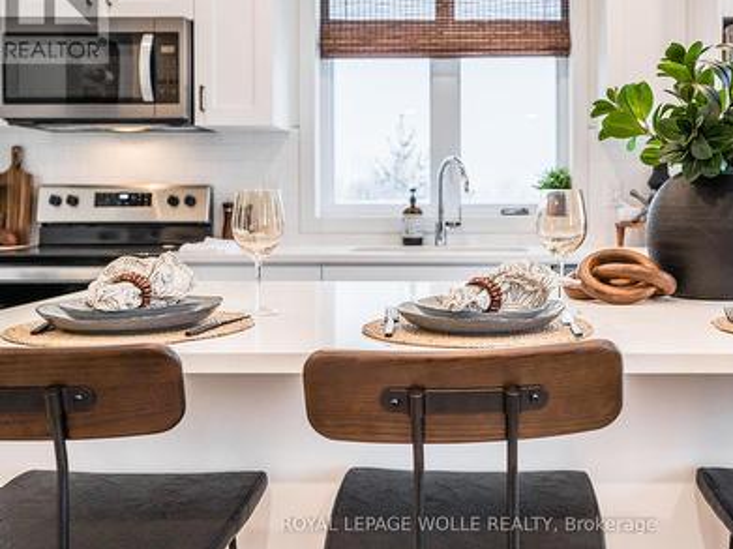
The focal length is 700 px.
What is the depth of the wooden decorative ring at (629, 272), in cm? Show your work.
Edges: (575, 272), (676, 286)
Real span ≈ 20.0 cm
Span in the image = √((676 − 575)² + (286 − 272)²) = 102 px
Depth = focal length × real span / span in the image = 700 × 20.0 / 102 = 137.3 cm
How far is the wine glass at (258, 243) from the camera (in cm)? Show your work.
Edges: (257, 189), (257, 316)
Real span ≈ 23.7 cm
Span in the image = 316 − 189 = 127 px
Depth = focal length × real span / span in the image = 700 × 23.7 / 127 = 130.6 cm
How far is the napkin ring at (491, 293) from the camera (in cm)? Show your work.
Edges: (475, 276), (500, 309)
Real span ≈ 6.2 cm
Span in the image = √((500 − 475)² + (309 − 276)²) = 41 px
Depth = focal length × real span / span in the image = 700 × 6.2 / 41 = 105.9 cm
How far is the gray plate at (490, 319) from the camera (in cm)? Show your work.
Edges: (399, 313), (556, 318)
Real span ≈ 23.0 cm
Span in the image = √((556 − 399)² + (318 − 313)²) = 157 px
Depth = focal length × real span / span in the image = 700 × 23.0 / 157 = 102.5 cm
